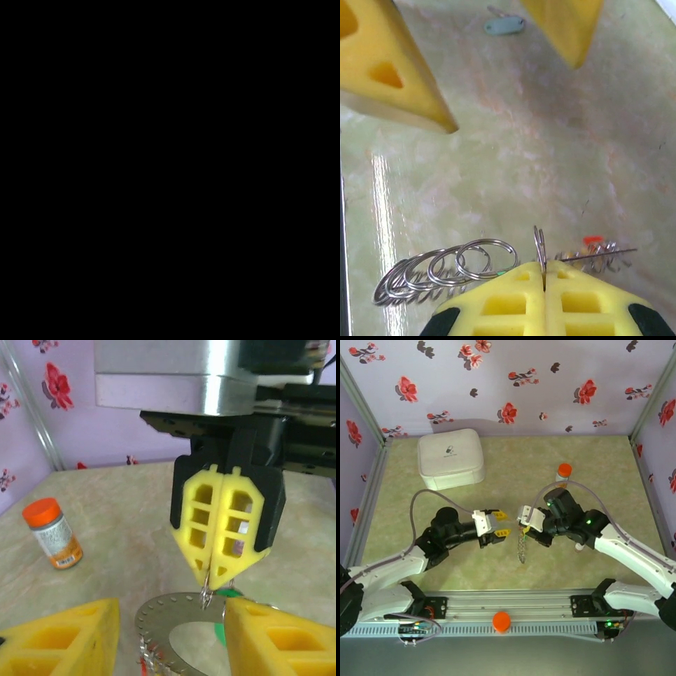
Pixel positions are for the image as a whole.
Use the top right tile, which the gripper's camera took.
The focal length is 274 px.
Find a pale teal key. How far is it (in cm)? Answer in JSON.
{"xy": [503, 26], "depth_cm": 33.6}
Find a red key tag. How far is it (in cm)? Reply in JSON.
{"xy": [593, 239], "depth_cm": 26.7}
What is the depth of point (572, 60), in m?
0.074
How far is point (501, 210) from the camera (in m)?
0.266
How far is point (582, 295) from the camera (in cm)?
7.1
